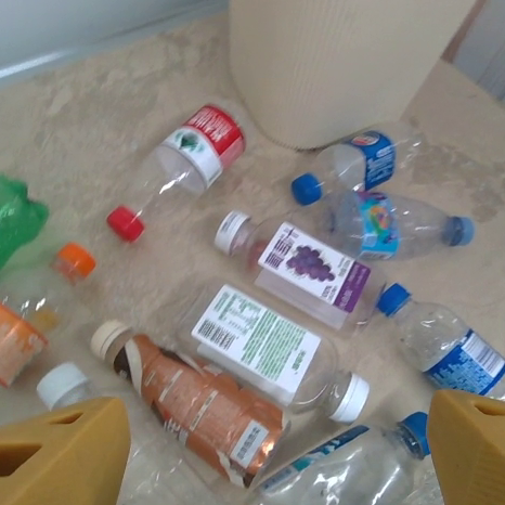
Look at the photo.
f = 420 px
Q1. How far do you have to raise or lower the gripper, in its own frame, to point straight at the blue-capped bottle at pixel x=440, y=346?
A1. down 149 millimeters

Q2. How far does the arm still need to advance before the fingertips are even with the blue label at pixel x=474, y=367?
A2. 198 millimeters

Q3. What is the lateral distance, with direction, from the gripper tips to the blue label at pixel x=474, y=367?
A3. right 162 millimeters

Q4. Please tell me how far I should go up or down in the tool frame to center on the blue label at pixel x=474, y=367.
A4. down 157 millimeters

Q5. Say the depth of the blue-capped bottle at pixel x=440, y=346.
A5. 352 millimeters

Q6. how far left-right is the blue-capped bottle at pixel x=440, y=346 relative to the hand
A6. right 139 millimeters

